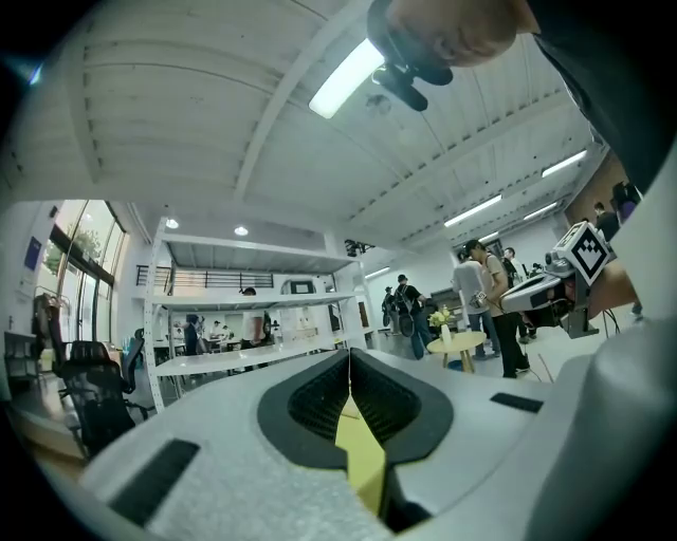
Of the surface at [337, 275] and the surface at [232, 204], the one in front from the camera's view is the surface at [232, 204].
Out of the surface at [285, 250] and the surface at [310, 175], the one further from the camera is the surface at [310, 175].
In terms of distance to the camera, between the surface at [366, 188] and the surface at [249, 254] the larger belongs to the surface at [366, 188].
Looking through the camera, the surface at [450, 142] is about 1.49m away.
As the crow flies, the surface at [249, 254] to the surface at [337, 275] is 1.34m.
